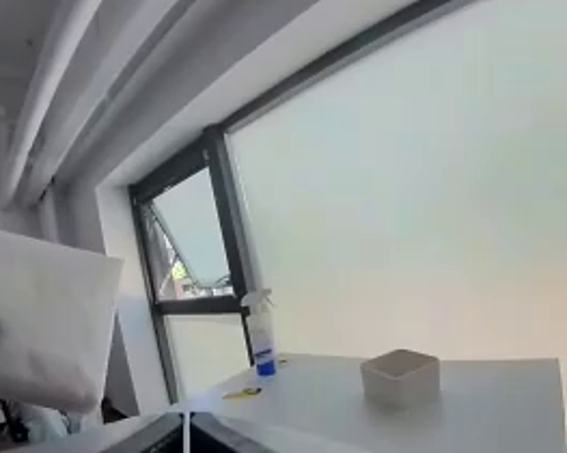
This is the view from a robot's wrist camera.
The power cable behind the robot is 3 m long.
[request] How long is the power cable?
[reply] 3 m
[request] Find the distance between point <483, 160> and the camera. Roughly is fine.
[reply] about 98 cm
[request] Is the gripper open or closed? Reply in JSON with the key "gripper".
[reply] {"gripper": "closed"}
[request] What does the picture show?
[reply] A white table with a spray bottle and a small pale open box on it, beside large frosted windows, one of them tilted open.
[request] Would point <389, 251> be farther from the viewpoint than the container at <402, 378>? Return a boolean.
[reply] true
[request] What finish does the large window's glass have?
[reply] Frosted, translucent
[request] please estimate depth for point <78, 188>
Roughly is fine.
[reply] about 199 cm
